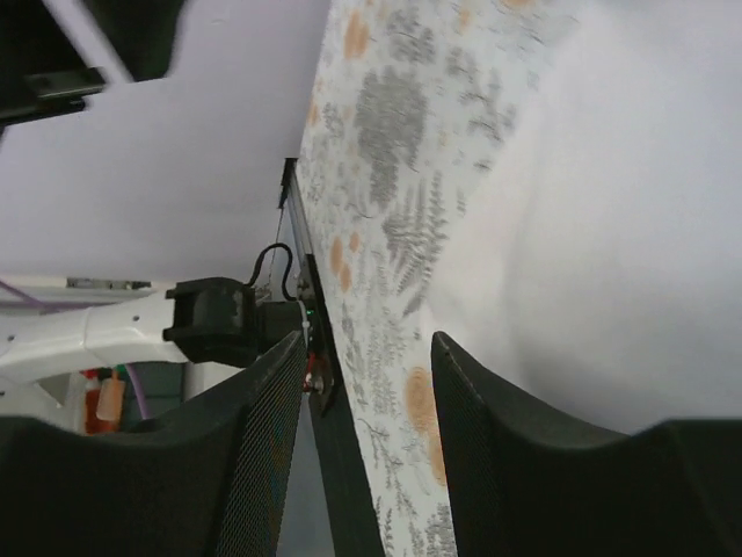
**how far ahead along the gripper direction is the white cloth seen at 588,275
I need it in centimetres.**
Around 2.9 cm

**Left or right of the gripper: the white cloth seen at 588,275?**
Right

